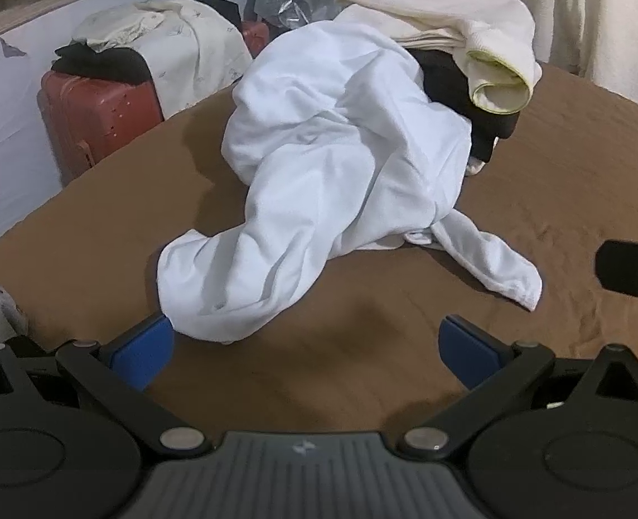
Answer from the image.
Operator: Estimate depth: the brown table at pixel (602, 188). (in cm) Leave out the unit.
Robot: 47
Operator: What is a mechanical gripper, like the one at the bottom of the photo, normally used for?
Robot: It is used for grasping and holding objects so they can be moved.
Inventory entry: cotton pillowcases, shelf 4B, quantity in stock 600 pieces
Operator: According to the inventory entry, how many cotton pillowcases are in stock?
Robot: There are 600 pieces in stock.
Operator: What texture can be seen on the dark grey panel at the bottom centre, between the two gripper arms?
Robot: It has a row of parallel vertical ridges.
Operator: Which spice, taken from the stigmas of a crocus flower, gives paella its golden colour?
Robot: Saffron
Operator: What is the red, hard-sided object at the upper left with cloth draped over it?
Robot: A suitcase
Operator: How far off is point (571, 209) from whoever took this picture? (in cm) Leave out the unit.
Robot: 44
